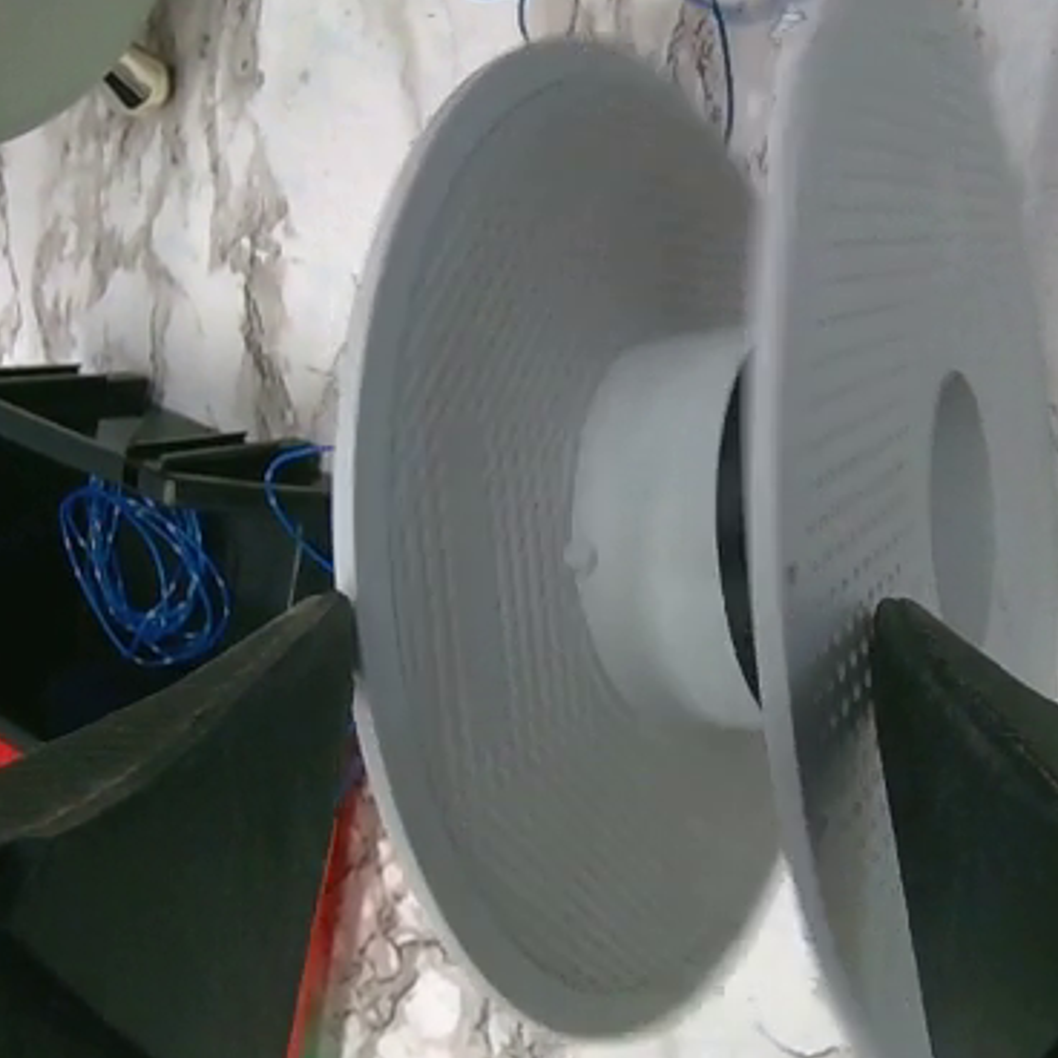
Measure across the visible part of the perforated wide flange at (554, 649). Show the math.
Real size ≈ 14.6 cm
Endpoints: (529, 47), (570, 1033)
Apparent size = √((570 - 529)² + (1033 - 47)²) = 987 px
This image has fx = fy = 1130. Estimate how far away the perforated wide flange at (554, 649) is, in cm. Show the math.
Distance = focal length · real size / apparent size = 1130 · 14.6 / 987 = 16.7 cm
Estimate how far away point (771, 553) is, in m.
0.119
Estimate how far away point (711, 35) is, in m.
0.326
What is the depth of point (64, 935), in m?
0.074
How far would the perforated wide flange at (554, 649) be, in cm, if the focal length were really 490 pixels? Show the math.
Distance = focal length · real size / apparent size = 490 · 14.6 / 987 = 7.2 cm
